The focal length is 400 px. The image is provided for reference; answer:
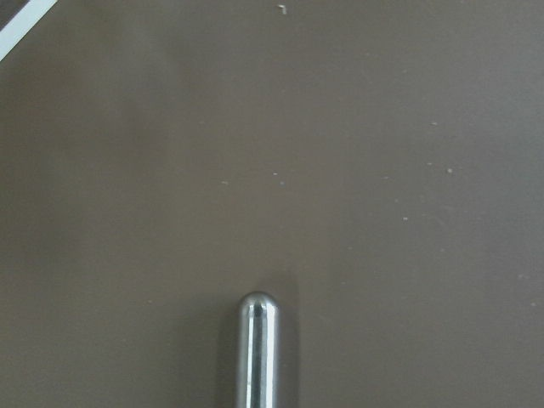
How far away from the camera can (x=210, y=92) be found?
253mm

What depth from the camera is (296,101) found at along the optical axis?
0.25 metres

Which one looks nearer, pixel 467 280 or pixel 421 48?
pixel 467 280

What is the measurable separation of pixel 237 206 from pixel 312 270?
60mm

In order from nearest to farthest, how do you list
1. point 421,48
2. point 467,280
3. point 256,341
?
point 256,341, point 467,280, point 421,48

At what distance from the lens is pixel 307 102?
25.1 cm

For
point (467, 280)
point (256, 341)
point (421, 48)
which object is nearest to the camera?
point (256, 341)

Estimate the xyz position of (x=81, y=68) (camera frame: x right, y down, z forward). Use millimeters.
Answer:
(-125, -90, 257)

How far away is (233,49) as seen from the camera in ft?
0.84

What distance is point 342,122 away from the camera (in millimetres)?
248

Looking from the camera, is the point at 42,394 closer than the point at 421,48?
Yes

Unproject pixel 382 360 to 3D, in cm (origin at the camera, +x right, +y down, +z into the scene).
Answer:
(6.4, 8.9, 22.8)

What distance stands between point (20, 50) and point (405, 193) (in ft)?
0.87

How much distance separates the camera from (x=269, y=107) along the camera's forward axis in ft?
0.82

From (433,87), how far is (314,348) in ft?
0.58

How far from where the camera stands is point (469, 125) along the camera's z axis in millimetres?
246

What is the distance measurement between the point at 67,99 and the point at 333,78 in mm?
172

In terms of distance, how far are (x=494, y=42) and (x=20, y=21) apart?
0.31 meters

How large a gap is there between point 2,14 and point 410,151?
0.910 feet

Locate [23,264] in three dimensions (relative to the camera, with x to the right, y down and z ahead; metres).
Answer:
(-0.152, 0.036, 0.240)

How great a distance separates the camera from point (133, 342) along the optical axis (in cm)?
23.2

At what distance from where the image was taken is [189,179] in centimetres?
24.5
